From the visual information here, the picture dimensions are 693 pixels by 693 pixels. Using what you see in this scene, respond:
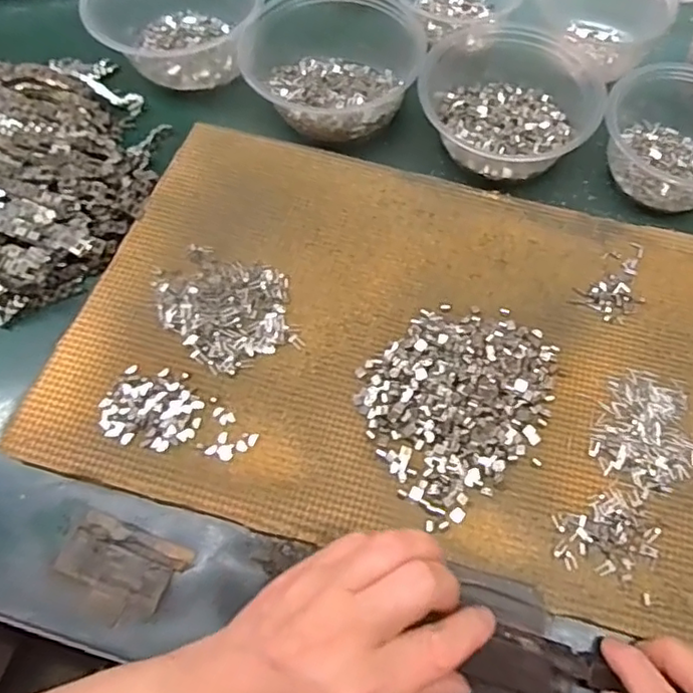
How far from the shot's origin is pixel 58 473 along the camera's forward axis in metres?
0.384

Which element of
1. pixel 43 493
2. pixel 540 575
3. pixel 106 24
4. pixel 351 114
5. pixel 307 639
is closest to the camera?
pixel 307 639

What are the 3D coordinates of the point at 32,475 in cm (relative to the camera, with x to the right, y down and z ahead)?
(-17.6, 7.1, 39.3)

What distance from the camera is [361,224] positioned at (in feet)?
1.424

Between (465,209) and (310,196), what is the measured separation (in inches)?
4.55

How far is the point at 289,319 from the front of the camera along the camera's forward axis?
0.406 meters

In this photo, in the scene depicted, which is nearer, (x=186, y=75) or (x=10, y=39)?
(x=186, y=75)

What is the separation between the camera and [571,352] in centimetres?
37.8

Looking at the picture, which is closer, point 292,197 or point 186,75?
point 292,197

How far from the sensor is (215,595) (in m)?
0.355

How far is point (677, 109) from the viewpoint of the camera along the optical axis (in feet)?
1.481

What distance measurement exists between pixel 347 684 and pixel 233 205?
317 millimetres

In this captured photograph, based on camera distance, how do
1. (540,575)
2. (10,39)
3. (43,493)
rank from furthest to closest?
(10,39) > (43,493) > (540,575)

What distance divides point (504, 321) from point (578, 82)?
0.652ft

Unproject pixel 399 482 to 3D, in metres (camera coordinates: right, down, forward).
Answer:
(0.033, 0.077, 0.356)

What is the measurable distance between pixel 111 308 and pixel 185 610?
18.9 cm

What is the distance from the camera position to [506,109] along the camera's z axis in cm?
44.7

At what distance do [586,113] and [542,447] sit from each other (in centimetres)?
24.2

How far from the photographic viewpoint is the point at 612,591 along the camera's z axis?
1.060 feet

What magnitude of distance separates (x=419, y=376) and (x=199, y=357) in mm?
139

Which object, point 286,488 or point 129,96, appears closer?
point 286,488

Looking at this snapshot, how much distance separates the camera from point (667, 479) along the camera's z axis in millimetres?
341

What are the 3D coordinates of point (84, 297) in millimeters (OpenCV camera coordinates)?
(-169, -35, 434)
